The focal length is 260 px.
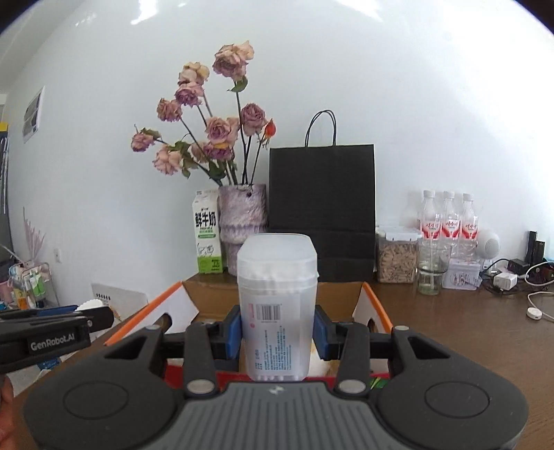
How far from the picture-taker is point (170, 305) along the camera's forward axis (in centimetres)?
38.8

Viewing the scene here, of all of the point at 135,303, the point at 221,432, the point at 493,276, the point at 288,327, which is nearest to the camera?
the point at 221,432

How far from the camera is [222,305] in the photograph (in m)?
0.45

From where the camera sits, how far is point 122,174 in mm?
847

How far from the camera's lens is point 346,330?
0.306 ft

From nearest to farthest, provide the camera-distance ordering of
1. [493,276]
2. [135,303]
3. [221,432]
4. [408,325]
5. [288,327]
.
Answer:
1. [221,432]
2. [288,327]
3. [408,325]
4. [493,276]
5. [135,303]

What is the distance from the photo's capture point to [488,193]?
538 mm

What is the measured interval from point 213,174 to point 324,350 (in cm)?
59.9

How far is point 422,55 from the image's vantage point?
0.49 m

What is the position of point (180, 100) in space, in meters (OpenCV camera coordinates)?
(-0.207, -0.319, 0.456)

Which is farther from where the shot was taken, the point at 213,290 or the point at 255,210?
the point at 255,210

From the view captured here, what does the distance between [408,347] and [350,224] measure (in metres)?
0.52

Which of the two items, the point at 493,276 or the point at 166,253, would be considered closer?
the point at 493,276

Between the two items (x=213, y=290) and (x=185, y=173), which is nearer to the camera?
(x=213, y=290)

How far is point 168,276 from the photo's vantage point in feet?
2.91

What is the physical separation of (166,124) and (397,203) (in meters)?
0.78

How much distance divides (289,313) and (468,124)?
765 millimetres

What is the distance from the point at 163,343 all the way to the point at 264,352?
5.3cm

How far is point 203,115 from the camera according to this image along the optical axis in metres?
0.70

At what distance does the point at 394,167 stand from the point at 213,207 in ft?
1.64

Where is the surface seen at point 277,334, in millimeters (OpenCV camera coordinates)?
(0, 40, 117)

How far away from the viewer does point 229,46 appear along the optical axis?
0.36 m

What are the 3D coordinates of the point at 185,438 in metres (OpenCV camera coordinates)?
(-0.018, 0.036, 0.037)
